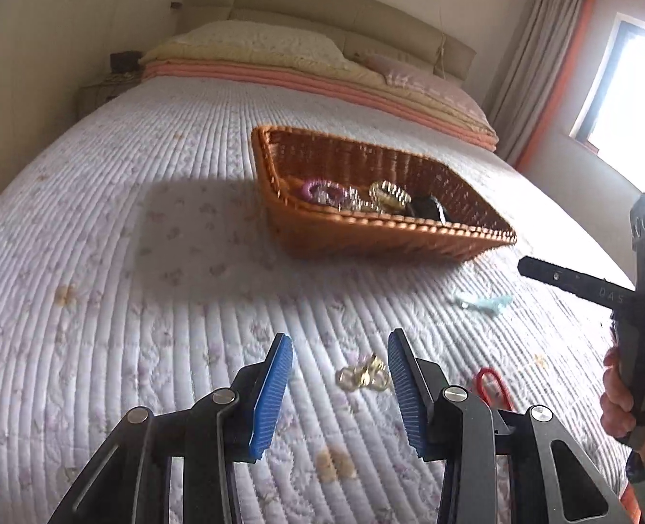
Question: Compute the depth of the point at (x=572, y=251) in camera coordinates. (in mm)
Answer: The depth is 565 mm.

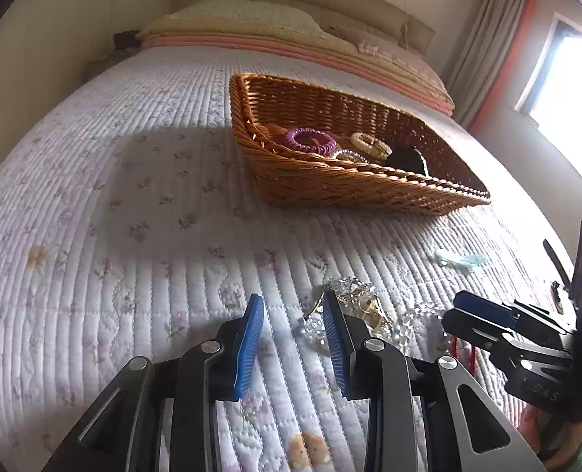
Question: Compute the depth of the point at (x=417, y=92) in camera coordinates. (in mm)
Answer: The depth is 1081 mm.

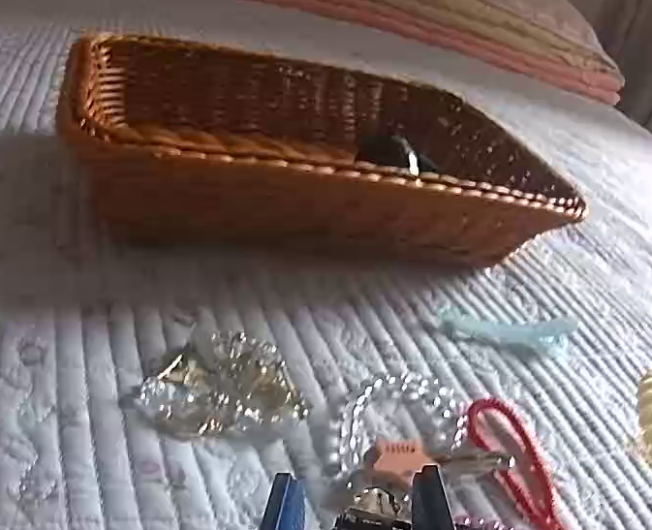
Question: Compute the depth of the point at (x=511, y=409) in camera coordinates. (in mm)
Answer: The depth is 239 mm.

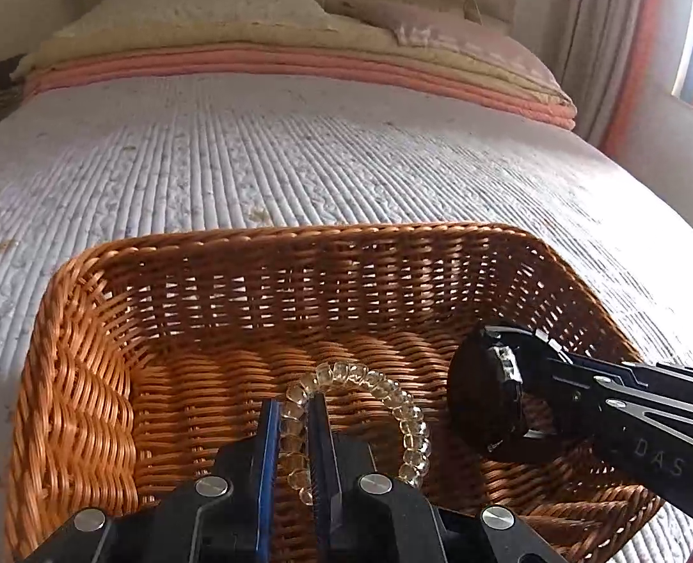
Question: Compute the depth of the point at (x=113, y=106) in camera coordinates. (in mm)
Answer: The depth is 543 mm.

